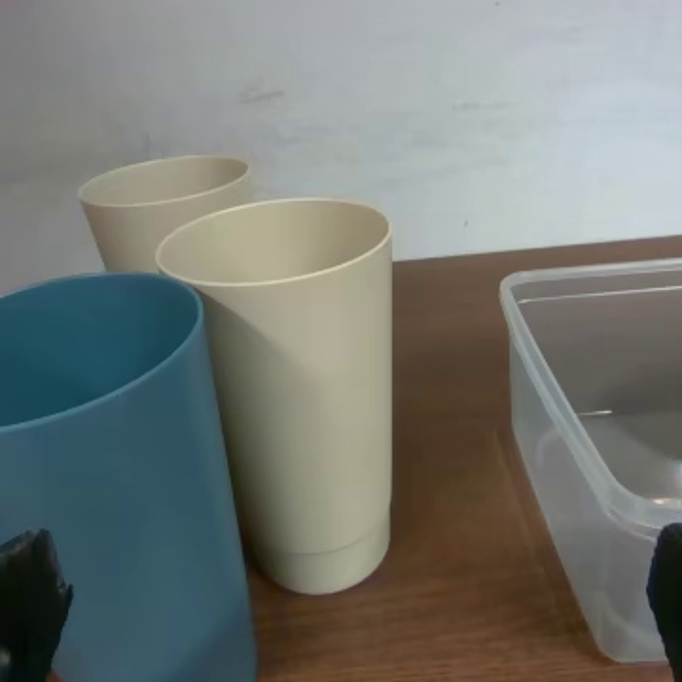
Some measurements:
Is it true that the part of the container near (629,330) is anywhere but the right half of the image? no
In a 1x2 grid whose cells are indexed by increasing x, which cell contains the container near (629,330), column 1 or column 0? column 1
